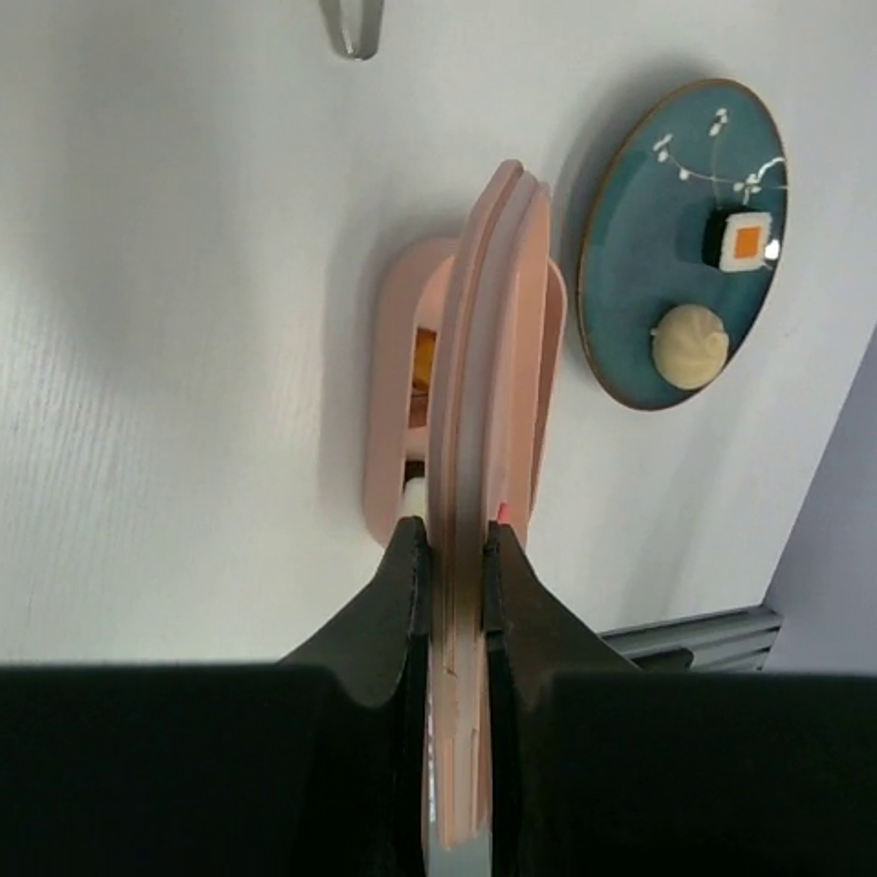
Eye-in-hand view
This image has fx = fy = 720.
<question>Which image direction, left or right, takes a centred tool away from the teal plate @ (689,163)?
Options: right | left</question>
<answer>left</answer>
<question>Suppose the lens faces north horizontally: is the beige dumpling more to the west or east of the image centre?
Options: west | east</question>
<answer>east</answer>
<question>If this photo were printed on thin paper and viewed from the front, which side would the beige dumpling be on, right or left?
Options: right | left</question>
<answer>right</answer>
